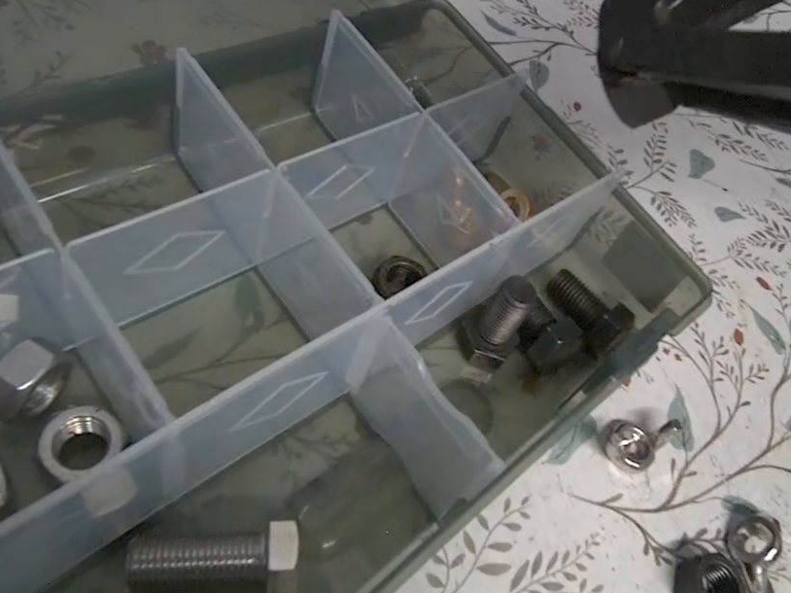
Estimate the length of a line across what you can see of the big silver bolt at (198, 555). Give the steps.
Real size ≈ 5.0 cm
Edges: (127, 549), (297, 564)
Size in the image = √((297 − 127)² + (564 − 549)²) = 171 px
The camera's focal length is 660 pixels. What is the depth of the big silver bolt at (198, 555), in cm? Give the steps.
Distance = focal length × real size / size in the image = 660 × 5.0 / 171 = 19.3 cm
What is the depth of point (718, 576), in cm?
25.9
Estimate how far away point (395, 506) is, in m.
0.238
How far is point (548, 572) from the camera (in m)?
0.247
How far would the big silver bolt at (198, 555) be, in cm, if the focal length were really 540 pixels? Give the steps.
Distance = focal length × real size / size in the image = 540 × 5.0 / 171 = 15.8 cm
